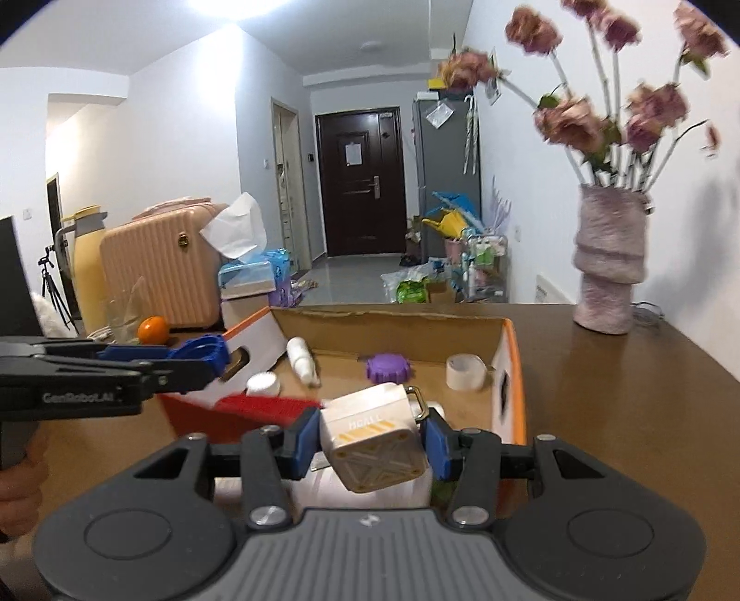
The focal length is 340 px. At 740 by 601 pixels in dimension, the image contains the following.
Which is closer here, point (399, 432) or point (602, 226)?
point (399, 432)

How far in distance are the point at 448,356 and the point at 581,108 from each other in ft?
1.13

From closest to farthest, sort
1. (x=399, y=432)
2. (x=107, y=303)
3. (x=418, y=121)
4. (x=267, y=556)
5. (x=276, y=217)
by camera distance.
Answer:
(x=267, y=556), (x=399, y=432), (x=107, y=303), (x=418, y=121), (x=276, y=217)

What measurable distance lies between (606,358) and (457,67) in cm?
43.3

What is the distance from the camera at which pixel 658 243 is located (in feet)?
1.70

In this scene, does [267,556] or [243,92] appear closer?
[267,556]

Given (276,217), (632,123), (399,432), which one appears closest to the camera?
(399,432)

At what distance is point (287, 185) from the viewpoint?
3.68 m

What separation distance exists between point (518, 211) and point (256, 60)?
282.7 cm

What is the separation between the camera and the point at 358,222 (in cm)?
461.3

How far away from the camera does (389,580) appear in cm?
4.1

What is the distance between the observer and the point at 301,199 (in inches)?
152.91

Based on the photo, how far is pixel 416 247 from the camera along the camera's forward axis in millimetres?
4041

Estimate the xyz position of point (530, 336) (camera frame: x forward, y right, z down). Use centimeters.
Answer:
(49.2, 24.4, 0.4)

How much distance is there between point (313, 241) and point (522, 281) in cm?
325.0

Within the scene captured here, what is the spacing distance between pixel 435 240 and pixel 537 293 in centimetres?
169.8

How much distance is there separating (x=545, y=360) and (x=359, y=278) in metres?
3.45

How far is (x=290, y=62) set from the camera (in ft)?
10.08

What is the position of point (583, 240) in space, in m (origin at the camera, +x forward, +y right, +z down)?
(0.458, 0.336, -0.148)

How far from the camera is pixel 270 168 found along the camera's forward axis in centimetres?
304.9

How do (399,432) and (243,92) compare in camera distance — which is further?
(243,92)

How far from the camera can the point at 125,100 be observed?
7.116 feet

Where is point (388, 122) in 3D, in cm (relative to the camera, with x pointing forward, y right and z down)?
(399.0, 22.0, -282.2)
